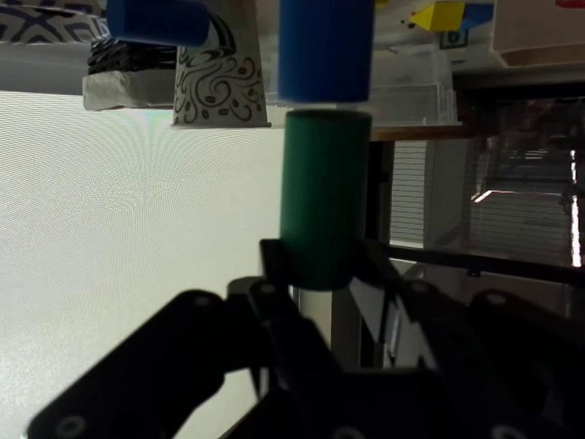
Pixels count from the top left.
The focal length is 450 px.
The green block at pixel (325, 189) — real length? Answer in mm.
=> 60
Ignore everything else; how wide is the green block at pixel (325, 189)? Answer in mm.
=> 28
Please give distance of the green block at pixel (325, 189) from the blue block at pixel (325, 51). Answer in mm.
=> 41
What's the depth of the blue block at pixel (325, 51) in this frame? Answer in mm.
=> 133
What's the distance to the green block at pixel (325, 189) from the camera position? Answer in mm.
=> 142
